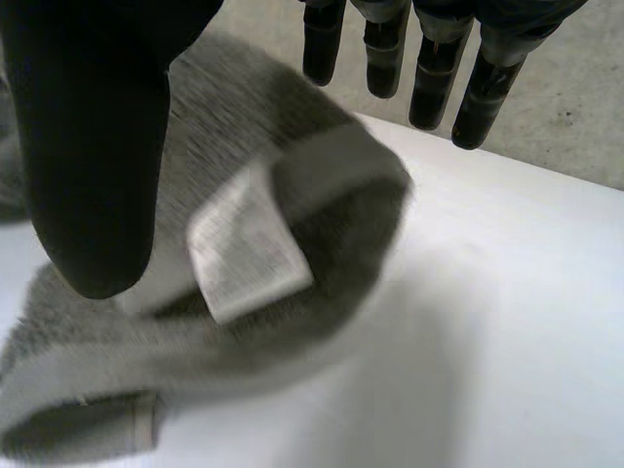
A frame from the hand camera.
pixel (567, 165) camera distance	21.0 in
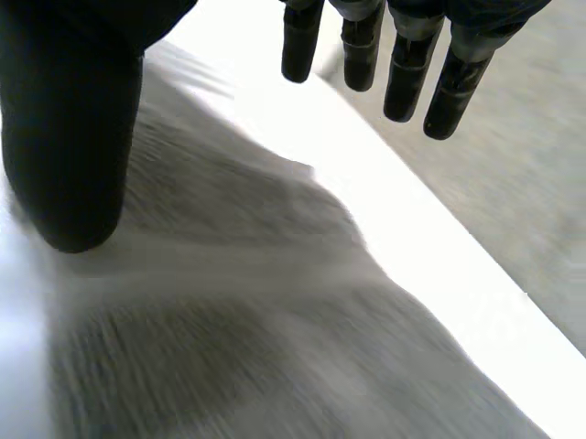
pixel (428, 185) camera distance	26.8 in
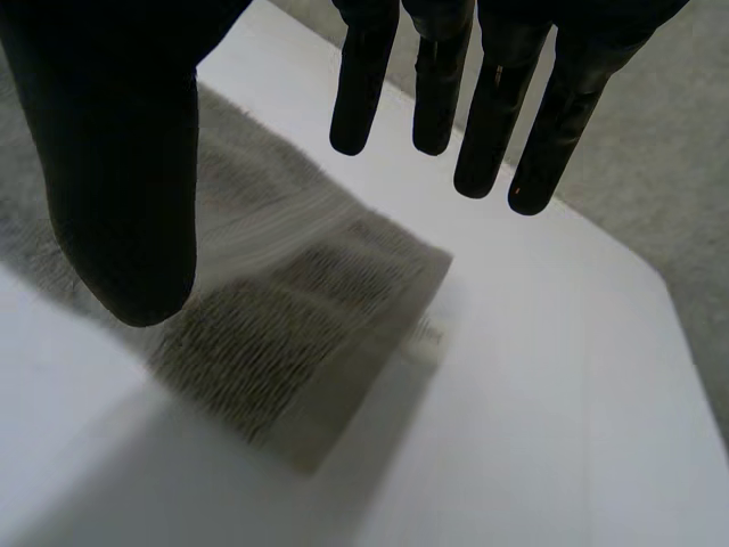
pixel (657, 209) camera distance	23.0 in
